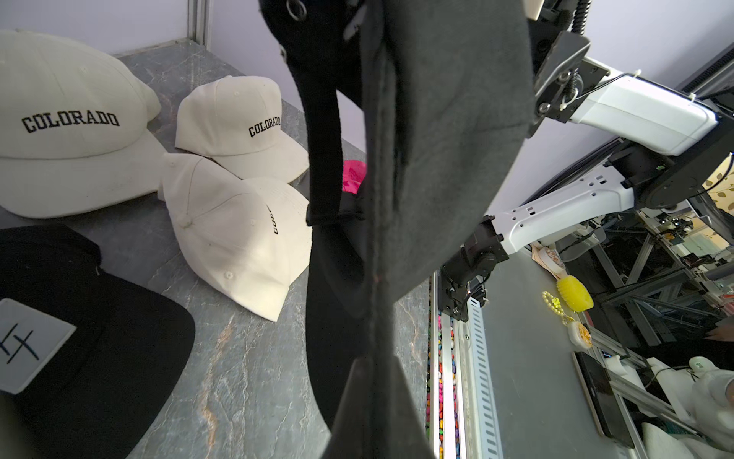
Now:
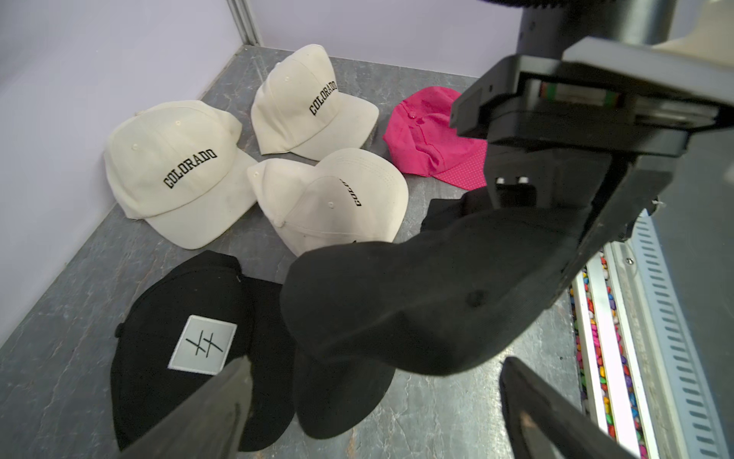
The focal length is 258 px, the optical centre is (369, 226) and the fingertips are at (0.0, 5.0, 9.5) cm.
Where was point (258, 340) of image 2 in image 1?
[100, 355]
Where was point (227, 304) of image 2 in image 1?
[71, 297]
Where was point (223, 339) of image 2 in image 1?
[46, 343]
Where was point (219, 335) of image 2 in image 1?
[42, 335]
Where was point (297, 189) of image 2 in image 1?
[217, 195]
